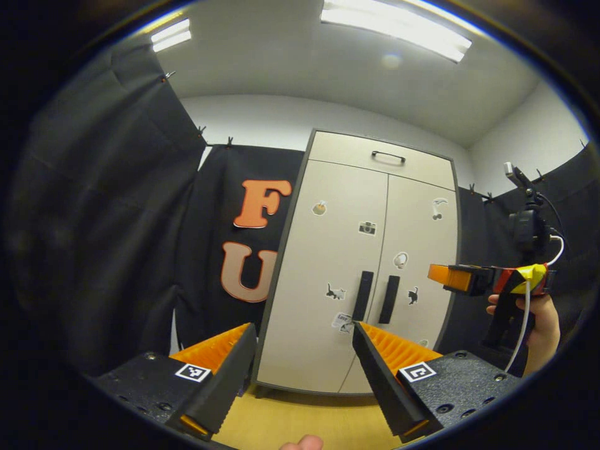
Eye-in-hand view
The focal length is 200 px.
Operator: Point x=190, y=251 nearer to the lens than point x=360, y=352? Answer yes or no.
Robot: No.
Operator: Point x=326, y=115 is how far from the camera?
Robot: 64.7in.
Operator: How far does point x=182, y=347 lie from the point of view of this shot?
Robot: 28.1in.
